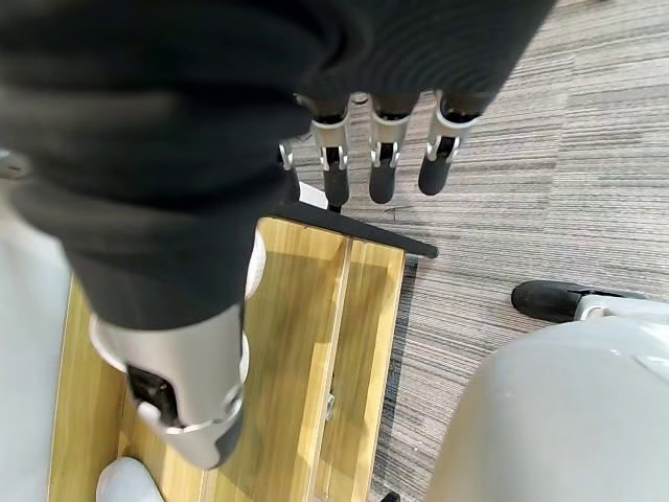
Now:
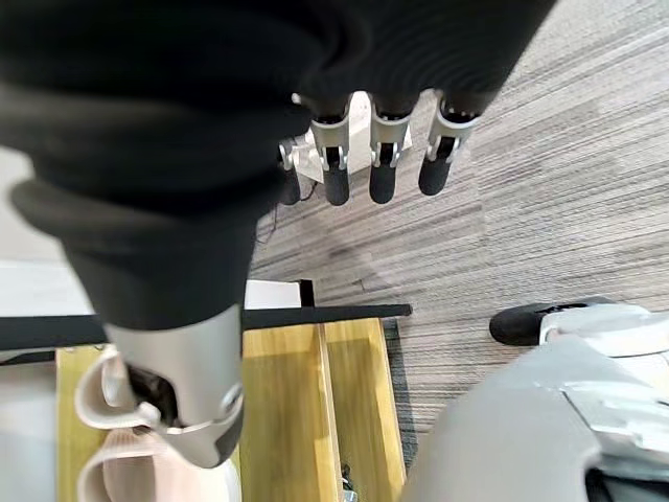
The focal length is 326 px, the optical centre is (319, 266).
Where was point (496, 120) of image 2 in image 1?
[610, 68]
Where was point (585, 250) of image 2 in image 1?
[647, 244]
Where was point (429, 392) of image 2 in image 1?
[426, 334]
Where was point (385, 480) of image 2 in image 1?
[363, 395]
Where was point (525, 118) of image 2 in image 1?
[645, 77]
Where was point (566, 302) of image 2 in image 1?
[603, 290]
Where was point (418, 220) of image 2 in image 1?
[480, 162]
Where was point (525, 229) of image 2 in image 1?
[593, 203]
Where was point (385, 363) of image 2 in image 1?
[396, 296]
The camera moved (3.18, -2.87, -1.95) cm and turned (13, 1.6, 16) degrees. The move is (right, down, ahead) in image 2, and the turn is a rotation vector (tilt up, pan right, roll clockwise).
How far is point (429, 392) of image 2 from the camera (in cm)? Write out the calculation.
Match in image 1: (426, 334)
Lens distortion: small
Without the rotation = (426, 334) rotated by (-13, -1.6, -16) degrees = (449, 380)
Shift in x = 449 − 429 = 20 px
Pixels from centre = 449 − 319 = 130 px
Depth = (focal length × move right − pixels from centre × move ahead) ÷ shift = (326 × 3.18 − 130 × (-1.95)) ÷ 20 = (1036.68 − (-253.5)) ÷ 20 = 1290.18 ÷ 20 = 64.5 cm
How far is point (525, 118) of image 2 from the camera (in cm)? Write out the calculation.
Match in image 1: (645, 77)
Lens distortion: too large to triangulate
Depth by eye ≈ 57.1 cm
